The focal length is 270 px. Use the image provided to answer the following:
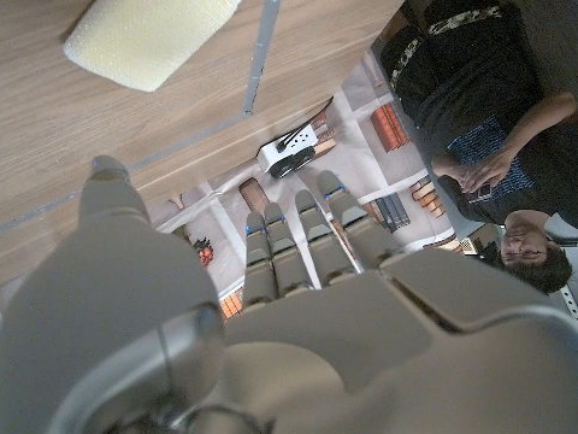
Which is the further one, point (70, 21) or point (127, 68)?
point (127, 68)

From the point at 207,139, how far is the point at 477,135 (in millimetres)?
1203

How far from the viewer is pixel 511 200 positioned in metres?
1.173

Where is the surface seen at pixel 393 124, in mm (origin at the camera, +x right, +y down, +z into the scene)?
(257, -212, 714)

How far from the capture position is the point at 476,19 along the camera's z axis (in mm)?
1104

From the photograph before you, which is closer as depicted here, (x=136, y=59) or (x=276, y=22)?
(x=136, y=59)

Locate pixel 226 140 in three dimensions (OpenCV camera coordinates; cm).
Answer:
(-11.4, -12.6, 47.7)

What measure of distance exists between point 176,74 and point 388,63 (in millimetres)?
1278

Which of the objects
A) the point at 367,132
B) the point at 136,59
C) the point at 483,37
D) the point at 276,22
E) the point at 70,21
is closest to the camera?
the point at 70,21

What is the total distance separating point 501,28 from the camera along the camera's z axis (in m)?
1.112

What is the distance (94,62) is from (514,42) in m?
1.470

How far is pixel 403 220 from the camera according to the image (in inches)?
29.16

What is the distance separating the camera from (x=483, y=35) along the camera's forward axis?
111.1 cm

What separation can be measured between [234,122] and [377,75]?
452 millimetres

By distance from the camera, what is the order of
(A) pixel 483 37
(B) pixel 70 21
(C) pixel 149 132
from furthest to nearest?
(A) pixel 483 37
(C) pixel 149 132
(B) pixel 70 21

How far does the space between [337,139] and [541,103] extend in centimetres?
89.7

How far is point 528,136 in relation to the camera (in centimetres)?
105.7

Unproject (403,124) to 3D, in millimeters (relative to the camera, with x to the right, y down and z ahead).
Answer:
(286, -213, 720)

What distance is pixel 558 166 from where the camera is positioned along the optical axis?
108.0 centimetres

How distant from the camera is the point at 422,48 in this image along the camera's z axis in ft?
3.907

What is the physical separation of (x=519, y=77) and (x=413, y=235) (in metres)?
0.850

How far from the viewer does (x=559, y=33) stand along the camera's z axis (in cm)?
111.0

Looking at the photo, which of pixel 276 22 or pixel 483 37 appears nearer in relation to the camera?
pixel 276 22
